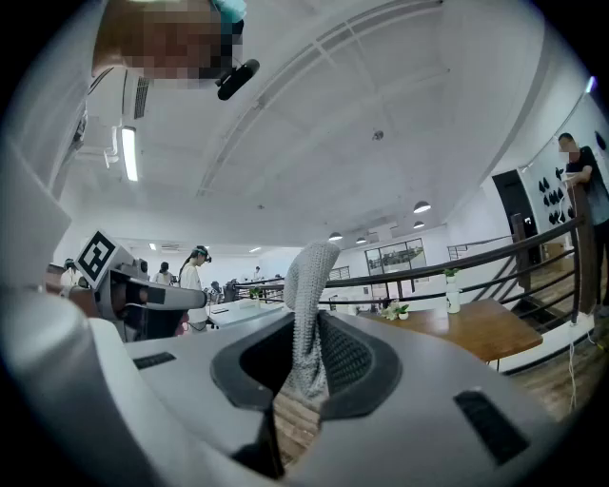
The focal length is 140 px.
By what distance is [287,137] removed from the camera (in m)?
2.397

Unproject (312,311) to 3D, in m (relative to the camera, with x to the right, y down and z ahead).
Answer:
(0.004, 0.048, 0.093)

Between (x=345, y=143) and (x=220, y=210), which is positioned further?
(x=220, y=210)

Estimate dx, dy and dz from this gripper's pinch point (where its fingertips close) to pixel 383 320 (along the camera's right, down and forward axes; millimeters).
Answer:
(525, 477, 733)

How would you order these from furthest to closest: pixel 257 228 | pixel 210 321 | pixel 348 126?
pixel 257 228 → pixel 348 126 → pixel 210 321

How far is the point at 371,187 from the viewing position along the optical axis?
4.071 meters

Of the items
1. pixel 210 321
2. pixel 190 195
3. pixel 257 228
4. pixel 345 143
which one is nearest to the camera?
pixel 210 321

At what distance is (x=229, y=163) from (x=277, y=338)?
350.2 centimetres

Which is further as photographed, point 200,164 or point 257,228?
point 257,228

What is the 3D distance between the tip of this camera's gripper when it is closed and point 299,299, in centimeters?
1.7

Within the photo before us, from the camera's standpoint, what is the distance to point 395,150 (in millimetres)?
2717

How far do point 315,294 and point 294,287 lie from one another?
21 millimetres

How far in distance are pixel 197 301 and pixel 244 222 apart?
419.3 cm

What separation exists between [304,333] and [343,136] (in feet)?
10.829

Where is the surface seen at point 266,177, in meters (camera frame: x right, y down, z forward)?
(-0.995, -1.591, 3.318)

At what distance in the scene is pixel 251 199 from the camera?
404.8 cm

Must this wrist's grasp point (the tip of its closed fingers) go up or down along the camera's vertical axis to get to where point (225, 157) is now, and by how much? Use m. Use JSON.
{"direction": "up", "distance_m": 1.684}

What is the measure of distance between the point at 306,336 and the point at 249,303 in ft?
6.595

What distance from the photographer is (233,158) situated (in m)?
2.550

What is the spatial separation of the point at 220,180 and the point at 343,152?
2964 millimetres

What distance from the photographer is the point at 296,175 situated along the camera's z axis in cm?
341.6

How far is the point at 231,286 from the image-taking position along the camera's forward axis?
281.8 centimetres

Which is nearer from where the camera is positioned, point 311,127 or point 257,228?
point 311,127

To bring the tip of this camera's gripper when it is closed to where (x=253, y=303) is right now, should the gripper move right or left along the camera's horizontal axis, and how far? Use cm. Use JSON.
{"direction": "left", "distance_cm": 70.7}

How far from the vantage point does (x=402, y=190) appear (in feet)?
13.096

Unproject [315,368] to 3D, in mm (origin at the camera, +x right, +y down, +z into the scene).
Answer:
(6, 94, 86)

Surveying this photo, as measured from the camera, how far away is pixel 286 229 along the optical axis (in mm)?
4818
